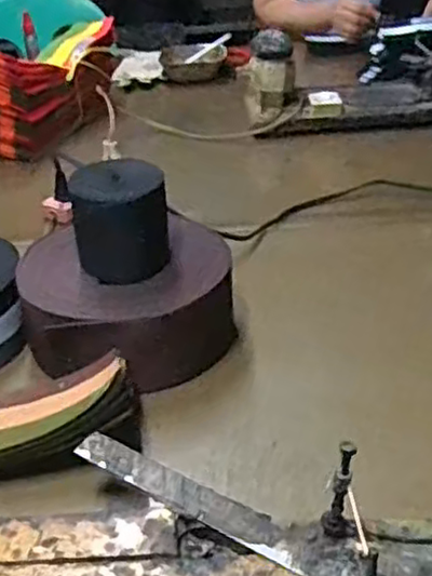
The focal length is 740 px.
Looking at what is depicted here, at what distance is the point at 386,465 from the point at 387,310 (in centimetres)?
21.7

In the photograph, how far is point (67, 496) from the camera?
1.772ft

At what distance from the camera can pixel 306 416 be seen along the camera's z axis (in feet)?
2.023

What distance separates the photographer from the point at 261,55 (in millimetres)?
1154

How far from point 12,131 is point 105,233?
21.17 inches

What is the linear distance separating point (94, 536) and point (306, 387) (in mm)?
256

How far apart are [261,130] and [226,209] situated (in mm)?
136

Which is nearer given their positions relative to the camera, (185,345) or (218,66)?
(185,345)

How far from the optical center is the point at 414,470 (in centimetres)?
55.9

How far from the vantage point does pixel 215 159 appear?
1.206 meters

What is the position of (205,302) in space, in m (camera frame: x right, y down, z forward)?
(-0.009, 0.013, 0.642)

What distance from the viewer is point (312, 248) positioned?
2.780ft

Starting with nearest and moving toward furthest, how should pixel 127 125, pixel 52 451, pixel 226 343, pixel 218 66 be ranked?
pixel 52 451 → pixel 226 343 → pixel 127 125 → pixel 218 66

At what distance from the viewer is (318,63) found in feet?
5.309

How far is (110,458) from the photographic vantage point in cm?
50.1

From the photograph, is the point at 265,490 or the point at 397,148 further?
the point at 397,148

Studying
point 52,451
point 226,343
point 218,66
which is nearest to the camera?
point 52,451

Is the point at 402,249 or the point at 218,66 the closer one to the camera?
the point at 402,249

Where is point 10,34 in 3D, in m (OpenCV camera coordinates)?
(-0.530, -0.648, 1.919)

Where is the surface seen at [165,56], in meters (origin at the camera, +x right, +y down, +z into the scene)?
(-0.100, -0.446, 1.469)

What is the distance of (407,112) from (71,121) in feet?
1.733

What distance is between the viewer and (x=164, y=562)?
440mm

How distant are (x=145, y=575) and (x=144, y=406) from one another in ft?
0.671
